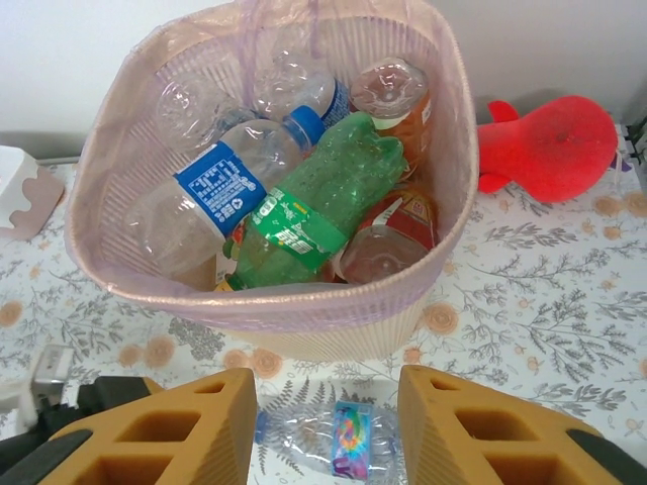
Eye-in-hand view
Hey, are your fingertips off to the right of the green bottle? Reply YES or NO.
YES
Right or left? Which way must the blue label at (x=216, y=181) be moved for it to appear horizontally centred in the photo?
right
